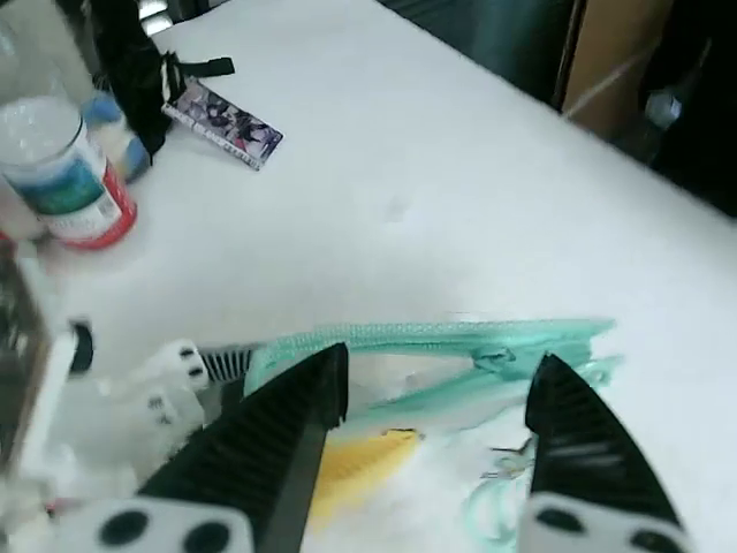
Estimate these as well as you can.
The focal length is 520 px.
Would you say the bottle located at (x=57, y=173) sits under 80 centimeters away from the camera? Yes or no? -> yes
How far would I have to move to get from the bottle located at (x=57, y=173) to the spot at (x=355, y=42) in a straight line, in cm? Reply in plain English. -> As the crow flies, the bottle located at (x=57, y=173) to the spot at (x=355, y=42) is 36.4 centimeters.
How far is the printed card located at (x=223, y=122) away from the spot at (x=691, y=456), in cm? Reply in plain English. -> The distance from the printed card located at (x=223, y=122) to the spot at (x=691, y=456) is 45.8 centimeters.
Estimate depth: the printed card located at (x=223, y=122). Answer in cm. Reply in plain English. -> Along the camera's viewing axis, the printed card located at (x=223, y=122) is 48.3 centimeters out.
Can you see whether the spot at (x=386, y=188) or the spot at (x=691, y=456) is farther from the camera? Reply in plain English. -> Of the spot at (x=386, y=188) and the spot at (x=691, y=456), the one sitting further away is the spot at (x=386, y=188).
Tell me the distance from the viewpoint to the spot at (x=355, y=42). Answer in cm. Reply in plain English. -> The z-distance from the camera to the spot at (x=355, y=42) is 57.8 centimeters.
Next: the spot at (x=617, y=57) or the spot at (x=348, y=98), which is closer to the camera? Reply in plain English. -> Between the spot at (x=617, y=57) and the spot at (x=348, y=98), the one closer to the camera is the spot at (x=348, y=98).
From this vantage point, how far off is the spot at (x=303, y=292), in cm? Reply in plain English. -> The spot at (x=303, y=292) sits 40.9 centimeters from the camera.
